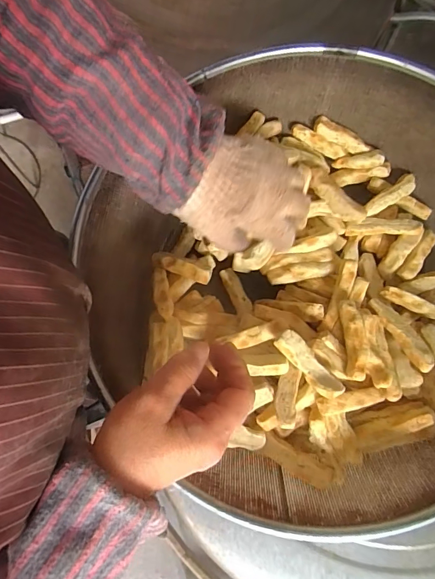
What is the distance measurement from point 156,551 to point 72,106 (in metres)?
1.21

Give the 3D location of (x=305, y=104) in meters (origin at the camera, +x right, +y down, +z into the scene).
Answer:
(0.098, -0.209, 0.448)

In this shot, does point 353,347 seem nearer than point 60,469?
No

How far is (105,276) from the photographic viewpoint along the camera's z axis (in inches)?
15.15

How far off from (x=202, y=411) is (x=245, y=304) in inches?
7.49

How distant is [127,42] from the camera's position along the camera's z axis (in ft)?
0.92

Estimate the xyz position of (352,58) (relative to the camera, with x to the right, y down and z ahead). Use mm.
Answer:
(136, -235, 406)

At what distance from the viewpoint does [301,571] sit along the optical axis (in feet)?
1.36

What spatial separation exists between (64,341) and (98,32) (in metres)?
0.21

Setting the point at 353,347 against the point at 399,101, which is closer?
the point at 353,347

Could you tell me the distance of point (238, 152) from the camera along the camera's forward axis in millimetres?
347

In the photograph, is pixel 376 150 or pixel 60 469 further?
pixel 376 150

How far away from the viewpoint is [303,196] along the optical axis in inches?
14.57

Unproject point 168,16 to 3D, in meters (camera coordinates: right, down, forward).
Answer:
(-0.069, -0.383, 0.547)

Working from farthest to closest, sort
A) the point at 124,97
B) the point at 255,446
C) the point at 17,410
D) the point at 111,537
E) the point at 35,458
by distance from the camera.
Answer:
the point at 255,446 > the point at 124,97 > the point at 111,537 > the point at 35,458 > the point at 17,410

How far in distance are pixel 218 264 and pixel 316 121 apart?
197 mm

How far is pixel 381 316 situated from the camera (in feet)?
1.33

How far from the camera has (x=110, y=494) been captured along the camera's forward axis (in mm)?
228

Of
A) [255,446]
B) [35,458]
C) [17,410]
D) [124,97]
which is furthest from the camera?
[255,446]

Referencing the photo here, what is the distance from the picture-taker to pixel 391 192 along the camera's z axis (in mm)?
454

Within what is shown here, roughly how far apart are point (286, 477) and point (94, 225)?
0.30 meters

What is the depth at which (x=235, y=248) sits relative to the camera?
40.5 centimetres

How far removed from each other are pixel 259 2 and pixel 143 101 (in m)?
0.39
